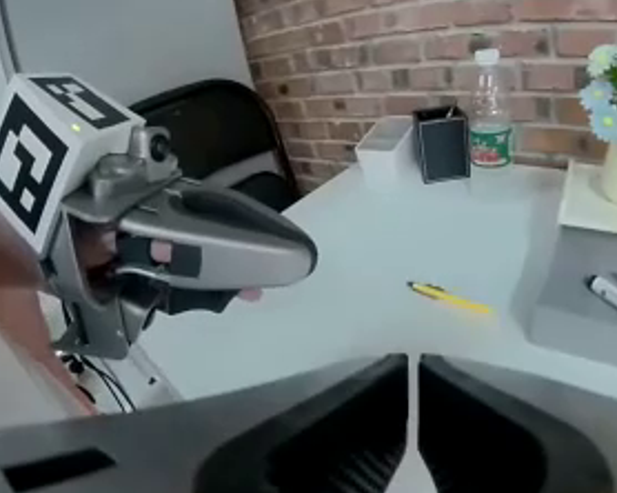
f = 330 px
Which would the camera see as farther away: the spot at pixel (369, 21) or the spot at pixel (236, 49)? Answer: the spot at pixel (236, 49)
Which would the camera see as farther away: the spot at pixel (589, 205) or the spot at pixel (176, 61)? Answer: the spot at pixel (176, 61)
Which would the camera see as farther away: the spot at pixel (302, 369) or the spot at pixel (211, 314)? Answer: the spot at pixel (211, 314)
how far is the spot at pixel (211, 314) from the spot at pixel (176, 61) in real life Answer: approx. 0.568m
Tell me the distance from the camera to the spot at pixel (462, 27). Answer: approx. 0.471m
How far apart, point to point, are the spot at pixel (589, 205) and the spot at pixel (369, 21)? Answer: approx. 0.565m
